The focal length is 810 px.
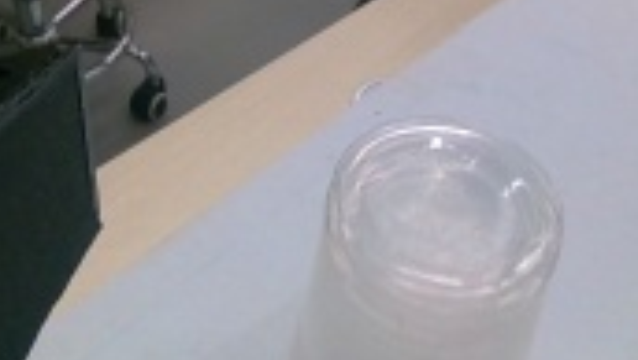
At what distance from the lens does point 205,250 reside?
38.5 cm

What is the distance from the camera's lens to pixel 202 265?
1.244 feet

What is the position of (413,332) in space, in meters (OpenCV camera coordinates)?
(0.019, 0.029, 0.162)

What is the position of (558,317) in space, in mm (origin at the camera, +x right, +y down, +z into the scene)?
(109, 61, 373)

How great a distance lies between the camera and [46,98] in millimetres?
88

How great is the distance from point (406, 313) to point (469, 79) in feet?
1.117

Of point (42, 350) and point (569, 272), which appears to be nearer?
point (42, 350)

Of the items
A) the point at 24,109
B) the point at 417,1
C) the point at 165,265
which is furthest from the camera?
the point at 417,1

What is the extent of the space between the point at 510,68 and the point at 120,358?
0.284m

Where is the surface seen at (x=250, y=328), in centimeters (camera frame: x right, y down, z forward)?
(-2.9, 6.3, 35.9)

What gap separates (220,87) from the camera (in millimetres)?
1409

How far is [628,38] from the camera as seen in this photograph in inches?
20.44

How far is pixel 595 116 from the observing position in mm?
466

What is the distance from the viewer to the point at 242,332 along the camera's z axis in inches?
14.06

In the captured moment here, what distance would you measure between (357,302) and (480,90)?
1.081 feet

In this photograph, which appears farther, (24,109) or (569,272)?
(569,272)

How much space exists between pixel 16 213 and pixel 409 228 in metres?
0.093

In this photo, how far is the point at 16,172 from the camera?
0.082 m

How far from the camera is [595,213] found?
16.33 inches

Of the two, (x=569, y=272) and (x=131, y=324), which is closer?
(x=131, y=324)

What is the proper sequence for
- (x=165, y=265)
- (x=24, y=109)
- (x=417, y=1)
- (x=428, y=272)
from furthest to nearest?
(x=417, y=1), (x=165, y=265), (x=428, y=272), (x=24, y=109)

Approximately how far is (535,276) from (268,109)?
1.100 feet

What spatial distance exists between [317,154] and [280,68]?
0.099 meters
